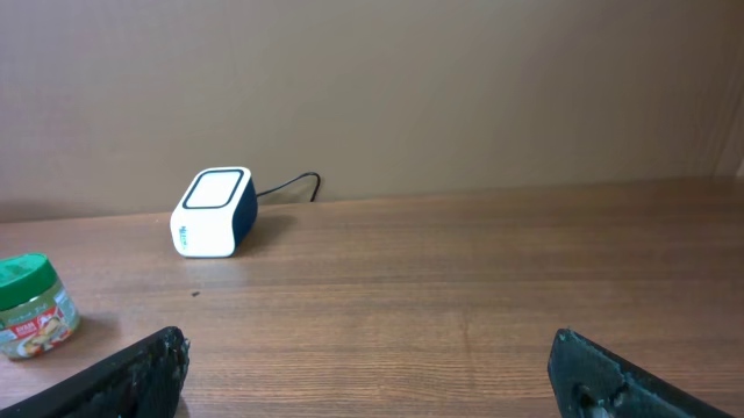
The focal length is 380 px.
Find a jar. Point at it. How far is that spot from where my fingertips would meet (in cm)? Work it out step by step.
Where the fingertips would meet: pixel (367, 346), depth ≈ 9.5 cm
Jar: pixel (40, 318), depth ≈ 35.7 cm
Ahead = object depth - fingertip depth = 35.7 - 9.5 = 26.2 cm
Right of the fingertips ≈ -31.3 cm
Down from the fingertips ≈ 7.1 cm
Straight-line distance = sqrt(ahead^2 + right^2 + down^2) = sqrt(26.2^2 + (-31.3)^2 + 7.1^2) = 41.4 cm
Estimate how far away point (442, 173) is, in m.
0.625
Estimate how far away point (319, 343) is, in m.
0.353
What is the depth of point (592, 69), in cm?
54.5
